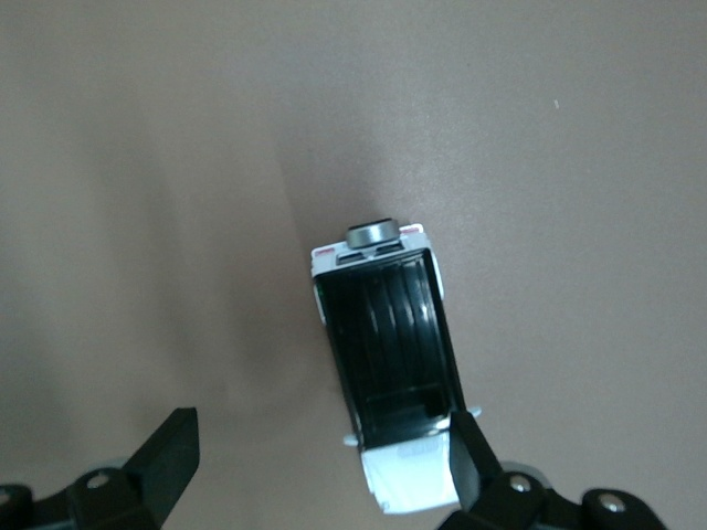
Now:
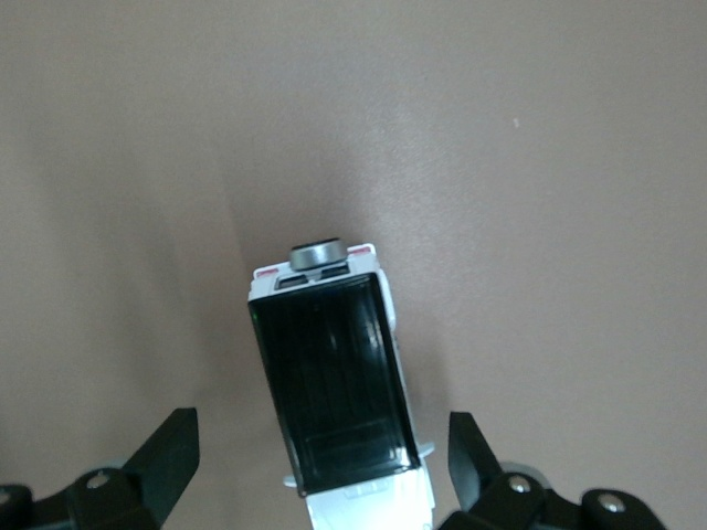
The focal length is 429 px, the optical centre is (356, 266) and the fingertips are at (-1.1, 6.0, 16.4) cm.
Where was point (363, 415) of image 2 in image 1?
[418, 379]
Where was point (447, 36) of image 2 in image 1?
[489, 23]
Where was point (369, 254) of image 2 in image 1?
[419, 233]
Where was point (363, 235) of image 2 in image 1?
[410, 215]
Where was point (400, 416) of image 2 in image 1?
[451, 381]
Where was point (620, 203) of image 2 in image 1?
[659, 179]
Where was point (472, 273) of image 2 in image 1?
[513, 249]
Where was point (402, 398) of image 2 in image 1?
[453, 364]
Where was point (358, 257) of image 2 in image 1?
[410, 235]
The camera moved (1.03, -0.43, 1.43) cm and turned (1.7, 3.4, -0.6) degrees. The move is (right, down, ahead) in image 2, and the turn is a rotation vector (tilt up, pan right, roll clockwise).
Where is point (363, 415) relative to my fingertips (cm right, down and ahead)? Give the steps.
Match in image 1: (418, 379)
Lens distortion: small
Without the rotation = (418, 379) rotated by (-1.7, -3.4, 0.6) degrees = (391, 392)
Parallax in x = 391 - 363 = 28 px
Pixels from centre = 391 - 356 = 35 px
Depth = (focal length * move right - pixels from centre * move ahead) / parallax = (429 * 1.03 - 35 * 1.43) / 28 = (441.87 - 50.05) / 28 = 391.82 / 28 = 14.0 cm
Right of the camera = (x - centre x) * depth / focal length = (363 - 356) * 14.0 / 429 = 0.2 cm
Down from the camera = (y - centre y) * depth / focal length = (415 - 266) * 14.0 / 429 = 4.9 cm
Offset = (right, down, depth) - fingertips = (0.2, 4.9, 14.0) - (-1.1, 6.0, 16.4) = (1.3, -1.1, -2.4) cm
Between the fingers? maybe
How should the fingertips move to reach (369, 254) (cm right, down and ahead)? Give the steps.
Match in image 1: (419, 233)
Lens distortion: small
Without the rotation = (419, 233) rotated by (-1.7, -3.4, 0.6) degrees = (393, 246)
Parallax in x = 393 - 369 = 24 px
Pixels from centre = 393 - 356 = 37 px
Depth = (focal length * move right - pixels from centre * move ahead) / parallax = (429 * 1.03 - 37 * 1.43) / 24 = (441.87 - 52.91) / 24 = 388.96 / 24 = 16.2 cm
Right of the camera = (x - centre x) * depth / focal length = (369 - 356) * 16.2 / 429 = 0.5 cm
Down from the camera = (y - centre y) * depth / focal length = (254 - 266) * 16.2 / 429 = -0.5 cm
Offset = (right, down, depth) - fingertips = (0.5, -0.5, 16.2) - (-1.1, 6.0, 16.4) = (1.6, -6.5, -0.2) cm
Between the fingers? no
